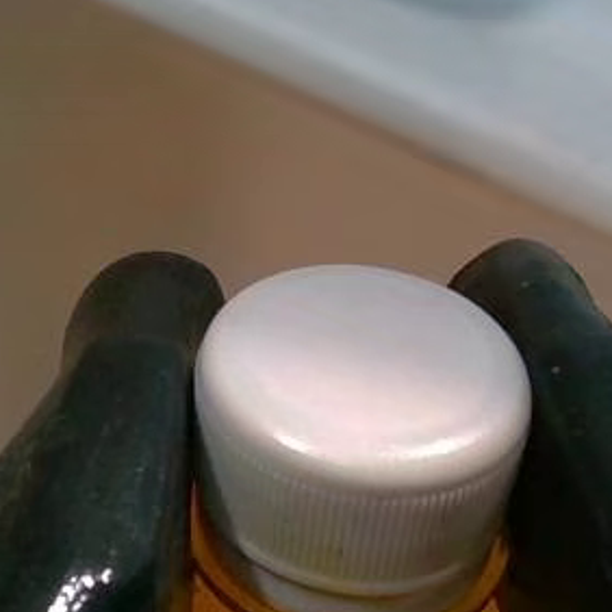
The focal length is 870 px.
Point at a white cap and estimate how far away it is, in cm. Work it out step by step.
Location: (363, 398)
Endpoints: (202, 448), (521, 448)
Size in the image = 521 - 202 = 319 px
Actual size: about 2.5 cm
Depth = focal length * actual size / size in the image = 870 * 2.5 / 319 = 6.8 cm
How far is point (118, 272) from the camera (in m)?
0.088
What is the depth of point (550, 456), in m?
0.067
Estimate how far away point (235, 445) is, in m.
0.065
